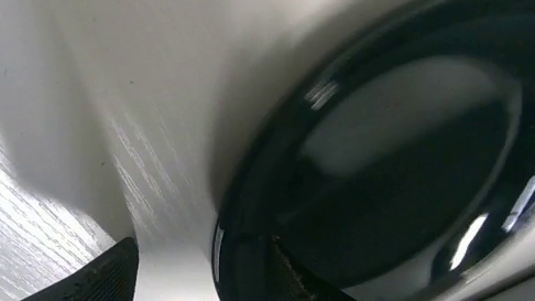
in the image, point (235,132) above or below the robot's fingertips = above
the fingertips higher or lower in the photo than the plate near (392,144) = lower
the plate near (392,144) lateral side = right
